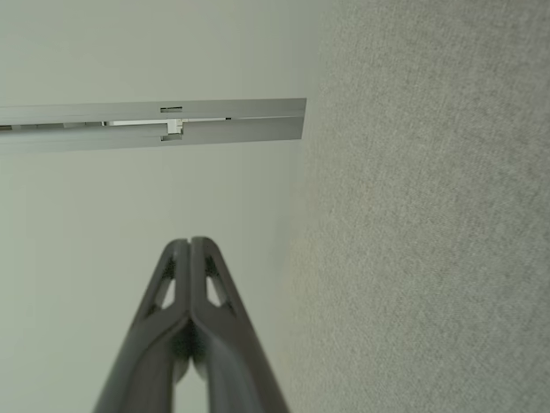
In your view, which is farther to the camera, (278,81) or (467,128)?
(278,81)

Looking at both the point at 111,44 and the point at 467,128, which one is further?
the point at 111,44

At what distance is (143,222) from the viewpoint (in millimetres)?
810

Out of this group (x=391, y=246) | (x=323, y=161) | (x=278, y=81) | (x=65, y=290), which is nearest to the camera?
(x=391, y=246)

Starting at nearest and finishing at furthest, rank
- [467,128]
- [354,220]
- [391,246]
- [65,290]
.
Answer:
1. [467,128]
2. [391,246]
3. [354,220]
4. [65,290]

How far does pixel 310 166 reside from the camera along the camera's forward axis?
404mm

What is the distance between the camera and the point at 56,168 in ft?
2.332

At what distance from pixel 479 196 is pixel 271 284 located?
781 mm

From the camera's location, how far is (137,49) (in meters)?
0.644

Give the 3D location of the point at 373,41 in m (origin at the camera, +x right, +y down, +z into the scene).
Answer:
(0.057, -0.098, 0.279)

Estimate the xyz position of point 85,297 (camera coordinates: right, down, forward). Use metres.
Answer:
(-0.397, 0.195, 0.869)

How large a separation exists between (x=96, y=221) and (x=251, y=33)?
0.431 metres

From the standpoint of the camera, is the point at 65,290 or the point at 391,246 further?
the point at 65,290

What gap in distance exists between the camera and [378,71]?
0.272 metres

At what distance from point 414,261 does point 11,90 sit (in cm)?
64.9

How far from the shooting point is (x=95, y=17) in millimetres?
605

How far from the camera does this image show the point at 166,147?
744 mm

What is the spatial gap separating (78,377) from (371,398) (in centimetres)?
92.6

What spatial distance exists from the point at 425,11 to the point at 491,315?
5.57 inches

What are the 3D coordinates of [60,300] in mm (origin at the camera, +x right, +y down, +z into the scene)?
(-450, 203, 858)

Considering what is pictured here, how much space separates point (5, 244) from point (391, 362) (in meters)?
0.761

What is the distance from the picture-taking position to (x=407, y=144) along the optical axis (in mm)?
247

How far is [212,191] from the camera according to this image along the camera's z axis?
81.0 cm
